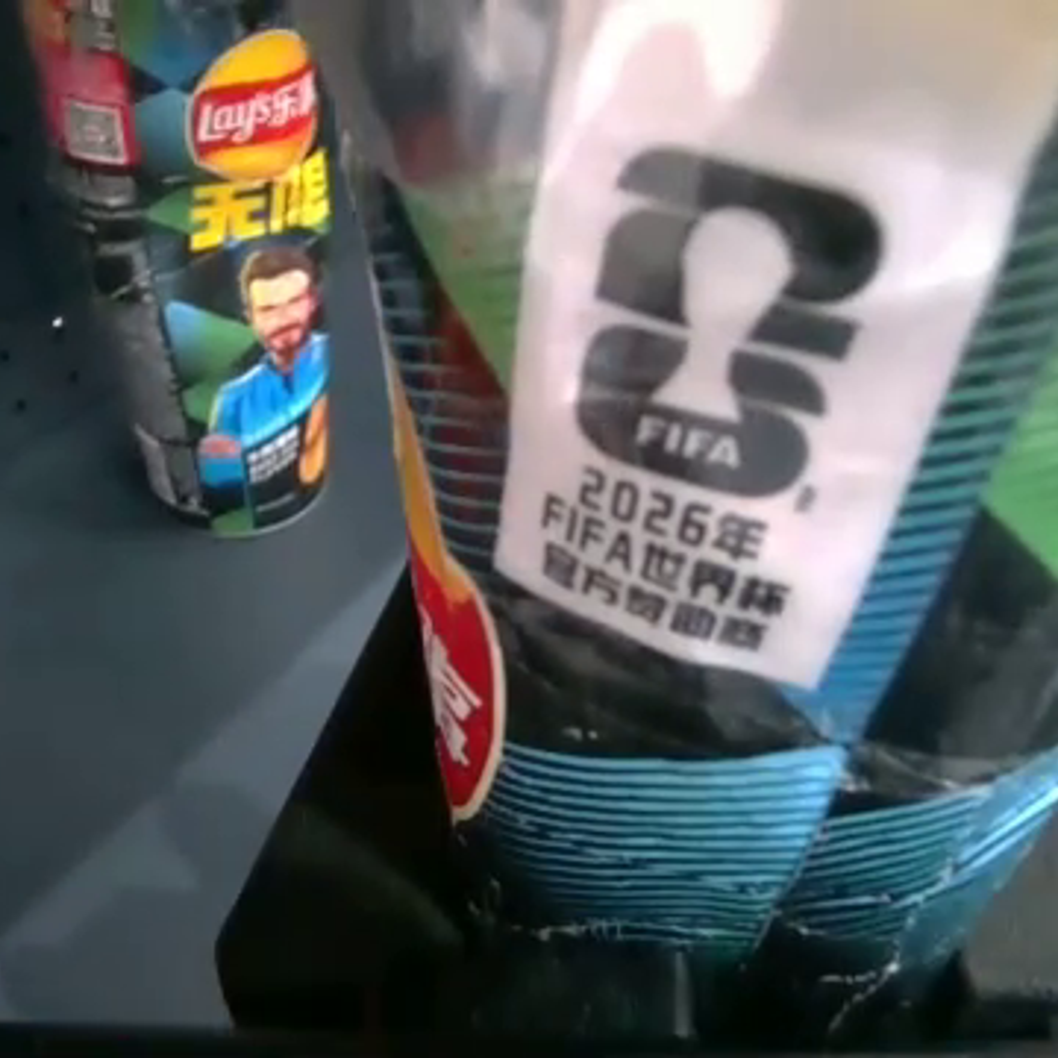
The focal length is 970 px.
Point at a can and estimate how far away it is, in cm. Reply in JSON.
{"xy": [189, 121], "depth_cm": 25.8}
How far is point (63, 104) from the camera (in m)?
0.250
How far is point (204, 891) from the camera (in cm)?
27.2
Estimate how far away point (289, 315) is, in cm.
31.7
